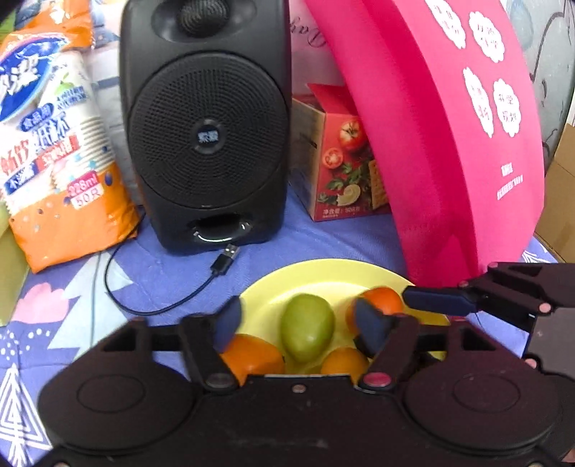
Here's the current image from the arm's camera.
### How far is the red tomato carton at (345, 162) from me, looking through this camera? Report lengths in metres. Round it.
0.25 metres

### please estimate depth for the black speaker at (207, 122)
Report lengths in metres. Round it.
0.17 metres

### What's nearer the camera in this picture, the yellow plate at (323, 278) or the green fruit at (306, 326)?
the green fruit

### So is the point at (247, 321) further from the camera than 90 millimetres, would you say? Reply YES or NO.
YES

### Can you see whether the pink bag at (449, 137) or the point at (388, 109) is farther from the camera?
the point at (388, 109)

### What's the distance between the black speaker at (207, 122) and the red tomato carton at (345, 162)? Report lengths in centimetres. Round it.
14 centimetres

